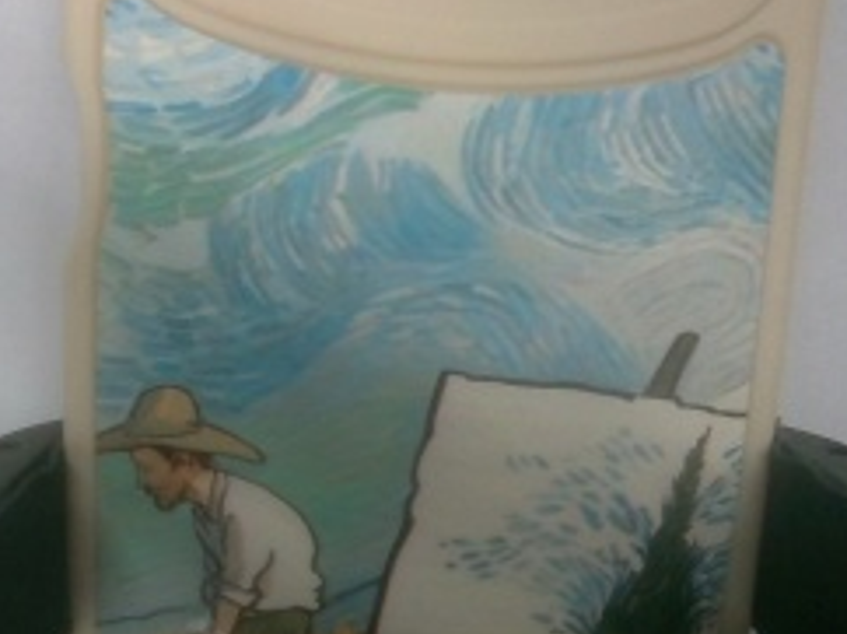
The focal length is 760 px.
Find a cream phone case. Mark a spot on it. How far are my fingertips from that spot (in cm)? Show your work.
Where the fingertips would meet: pixel (398, 443), depth ≈ 11.2 cm
Cream phone case: pixel (428, 281), depth ≈ 7.1 cm
Ahead = object depth − fingertip depth = 7.1 − 11.2 = -4.1 cm
Right of the fingertips ≈ 0.0 cm
Down from the fingertips ≈ -1.7 cm
Straight-line distance = √(ahead² + right² + down²) = √((-4.1)² + 0.0² + (-1.7)²) = 4.4 cm
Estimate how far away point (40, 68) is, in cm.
9.8
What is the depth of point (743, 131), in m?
0.072
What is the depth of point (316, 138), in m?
0.070
